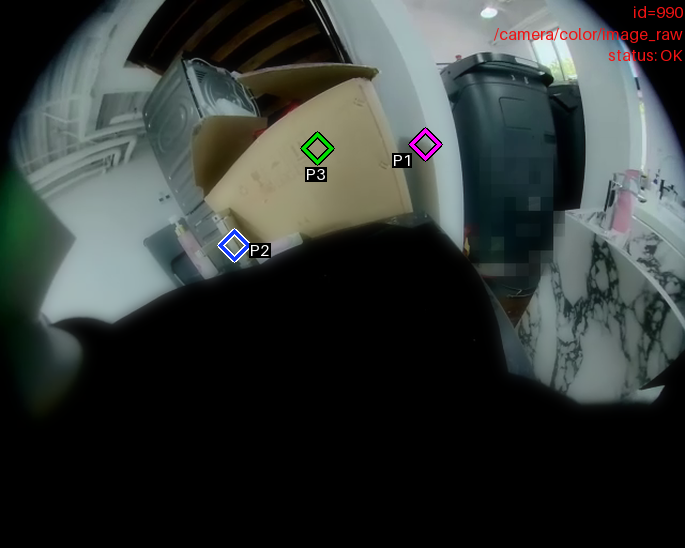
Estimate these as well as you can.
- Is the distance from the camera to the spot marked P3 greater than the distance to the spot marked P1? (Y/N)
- N
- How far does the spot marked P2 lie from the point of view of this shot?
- around 0.418 m
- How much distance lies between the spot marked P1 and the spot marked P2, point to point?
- around 0.682 m
